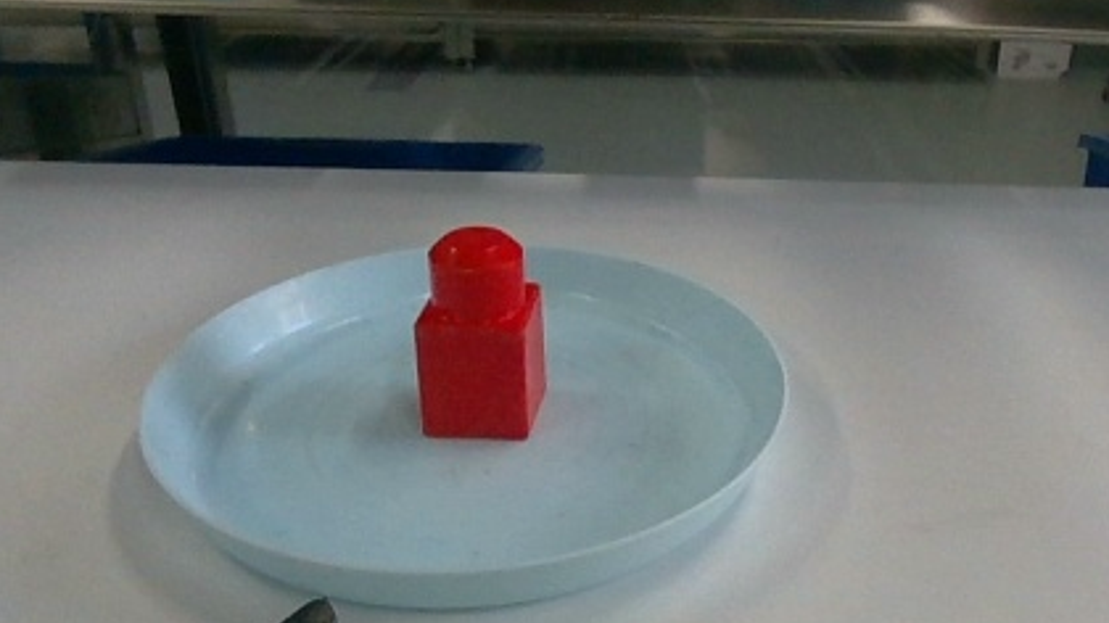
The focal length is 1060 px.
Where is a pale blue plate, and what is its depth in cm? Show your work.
Pixel: (304, 487)
Endpoints: (138, 441), (785, 419)
Size in pixels = √((785 - 138)² + (441 - 419)²) = 647 px
Physical size ≈ 18.1 cm
Distance = focal length × physical size / size in pixels = 1060 × 18.1 / 647 = 29.7 cm
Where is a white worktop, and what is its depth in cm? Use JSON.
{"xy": [1015, 621], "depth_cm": 28.1}
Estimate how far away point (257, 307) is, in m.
0.352
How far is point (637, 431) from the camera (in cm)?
33.0
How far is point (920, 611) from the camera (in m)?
0.281
